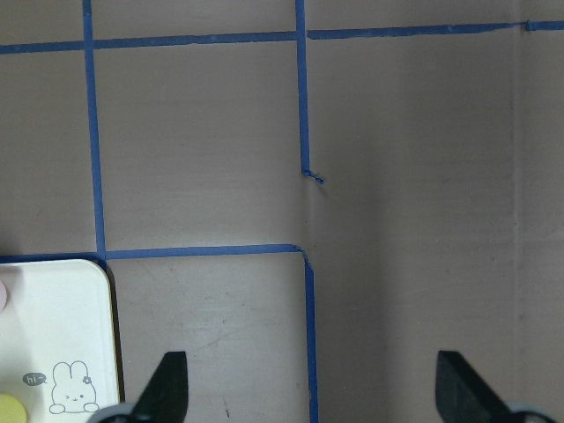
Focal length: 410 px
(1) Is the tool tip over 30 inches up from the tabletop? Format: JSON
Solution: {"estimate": false}
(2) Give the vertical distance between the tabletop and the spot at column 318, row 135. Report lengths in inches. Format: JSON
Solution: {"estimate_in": 0.0}
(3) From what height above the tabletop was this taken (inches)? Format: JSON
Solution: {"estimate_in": 18.5}
